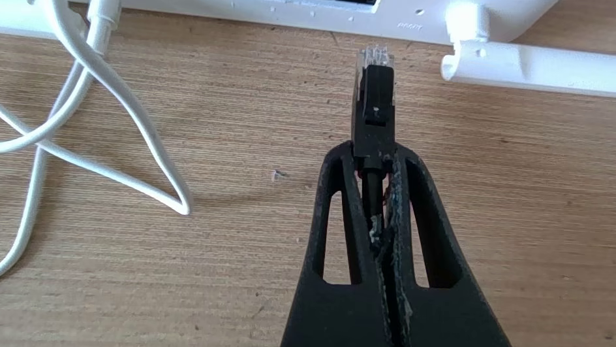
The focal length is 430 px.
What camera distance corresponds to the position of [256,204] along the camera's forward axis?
14.4cm

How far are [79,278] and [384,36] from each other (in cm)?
13.5

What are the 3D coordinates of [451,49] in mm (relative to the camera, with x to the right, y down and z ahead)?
(58, -49, 166)

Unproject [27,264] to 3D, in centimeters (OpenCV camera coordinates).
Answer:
(-8.6, 2.8, 13.4)

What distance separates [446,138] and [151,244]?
11.0cm

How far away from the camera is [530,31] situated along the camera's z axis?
0.170 meters

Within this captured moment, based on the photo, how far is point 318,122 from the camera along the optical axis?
153 mm

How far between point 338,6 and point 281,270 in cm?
9.2

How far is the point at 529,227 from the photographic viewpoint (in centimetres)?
15.1

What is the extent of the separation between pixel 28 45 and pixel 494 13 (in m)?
0.162

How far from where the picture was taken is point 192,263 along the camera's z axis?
0.138 m

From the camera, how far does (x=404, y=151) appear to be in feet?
0.365

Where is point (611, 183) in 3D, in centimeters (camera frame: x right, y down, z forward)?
(12.0, 0.4, 15.7)

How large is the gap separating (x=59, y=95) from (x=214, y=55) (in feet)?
0.171

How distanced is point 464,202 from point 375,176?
0.189 ft

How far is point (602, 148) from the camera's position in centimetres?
16.0

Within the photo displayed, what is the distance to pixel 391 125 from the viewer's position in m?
0.115

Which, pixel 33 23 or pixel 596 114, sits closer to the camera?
pixel 33 23

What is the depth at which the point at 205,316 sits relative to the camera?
135 mm

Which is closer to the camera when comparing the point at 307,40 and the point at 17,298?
the point at 17,298
